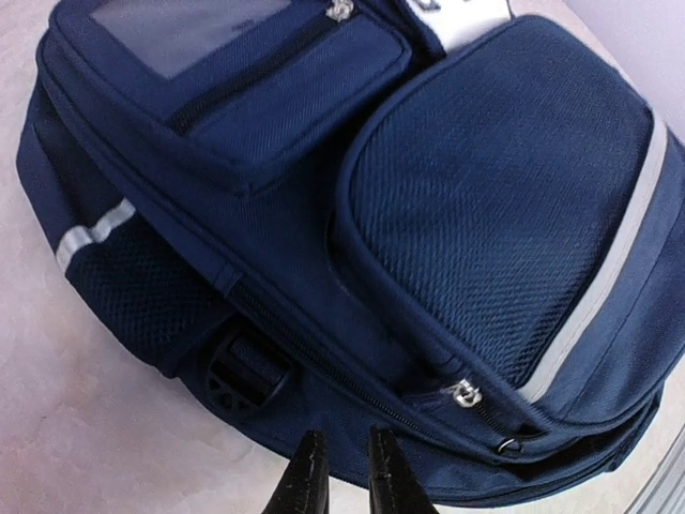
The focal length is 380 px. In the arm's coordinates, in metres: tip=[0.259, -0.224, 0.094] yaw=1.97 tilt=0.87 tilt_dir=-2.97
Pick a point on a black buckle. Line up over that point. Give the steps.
Black buckle: pixel (248, 369)
Going straight down, the gripper lands at: (300, 426)
Offset right in the image ≈ -0.027 m
Offset up in the image ≈ 0.024 m
Image right, in the arm's axes = (cos(yaw), sin(yaw)) = (cos(1.97), sin(1.97)) = (-0.389, 0.921)
Image up, in the arm's axes = (-sin(yaw), cos(yaw)) = (-0.921, -0.389)
Move = offset right · image right + offset up · image up = -0.027 · (-0.389, 0.921) + 0.024 · (-0.921, -0.389) = (-0.012, -0.034) m
New position = tip + move = (0.259, -0.224) + (-0.012, -0.034) = (0.247, -0.258) m
Distance to move = √((-0.012)² + (-0.034)²) = 0.036 m
Lined up before moving (within 0.02 m)? 0.036 ≥ 0.02, so no
